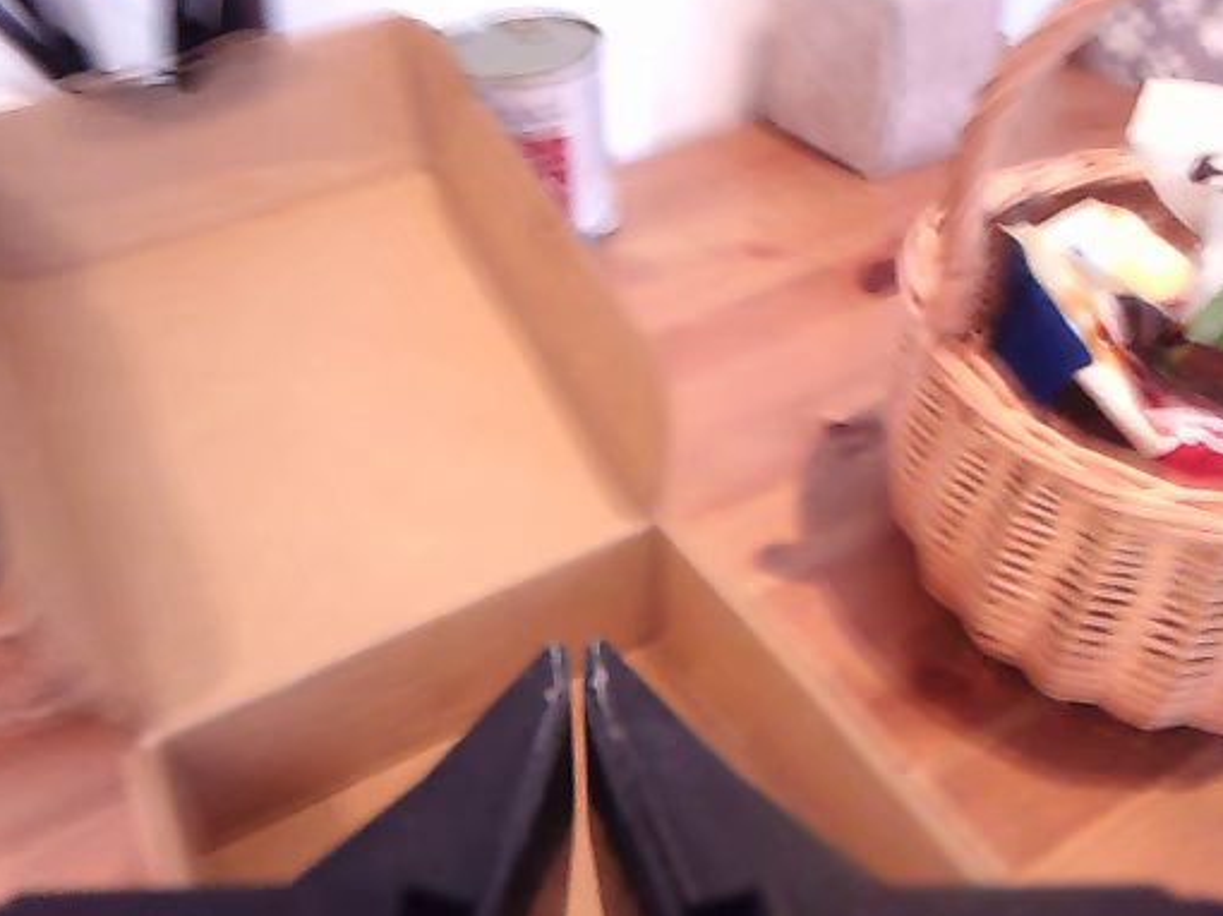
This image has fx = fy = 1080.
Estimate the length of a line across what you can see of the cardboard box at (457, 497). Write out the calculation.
True span ≈ 20.1 cm
Endpoints: (122, 713), (653, 373)
Span in the image = sqrt((653 - 122)^2 + (713 - 373)^2) = 631 px
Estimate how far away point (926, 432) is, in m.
0.38
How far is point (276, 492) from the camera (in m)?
0.38
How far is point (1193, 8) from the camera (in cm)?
71.9
